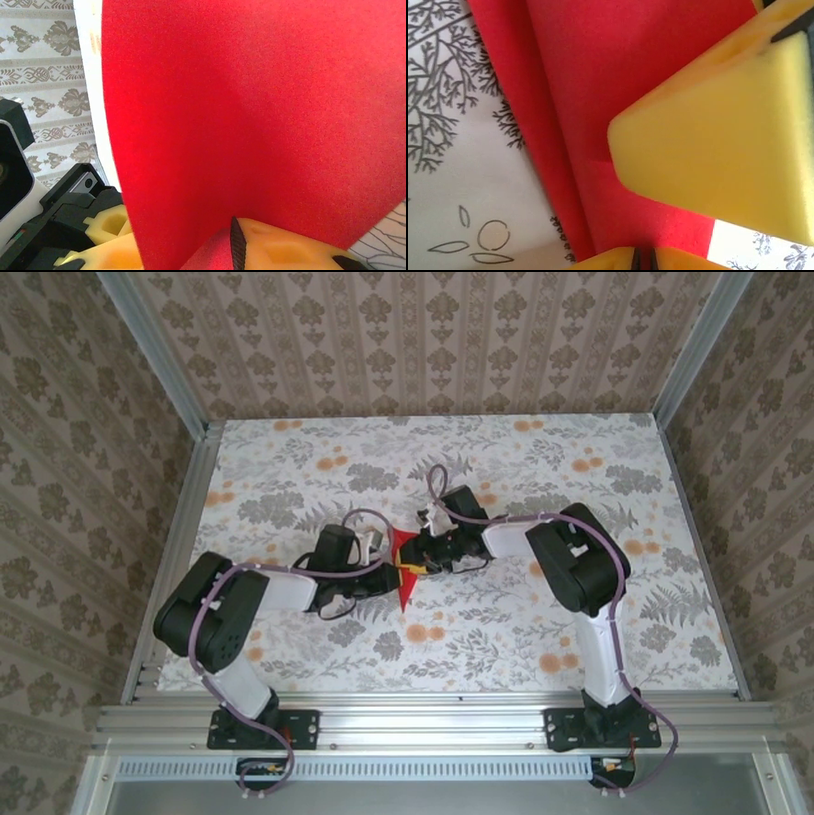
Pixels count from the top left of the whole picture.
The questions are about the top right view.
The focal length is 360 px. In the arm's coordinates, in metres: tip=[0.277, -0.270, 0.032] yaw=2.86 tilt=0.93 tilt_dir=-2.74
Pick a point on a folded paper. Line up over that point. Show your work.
Folded paper: pixel (617, 21)
Going straight down, the gripper lands at: (602, 251)
Gap right in the image ≈ -0.020 m (measured parallel to the ground, though from here the point appears right of the landing spot)
Gap up in the image ≈ 0.057 m
Image right, in the arm's axes = (cos(yaw), sin(yaw)) = (cos(2.86), sin(2.86)) = (-0.961, 0.278)
Image up, in the arm's axes = (-sin(yaw), cos(yaw)) = (-0.278, -0.961)
Move = gap right × image right + gap up × image up = -0.020 × (-0.961, 0.278) + 0.057 × (-0.278, -0.961) = (0.003, -0.060) m
Target = tip + move = (0.277, -0.270) + (0.003, -0.060) = (0.280, -0.330) m
Length of the move = √(0.003² + (-0.060)²) = 0.060 m
Lined up to begin with (within 0.02 m)? 0.060 ≥ 0.02, so no
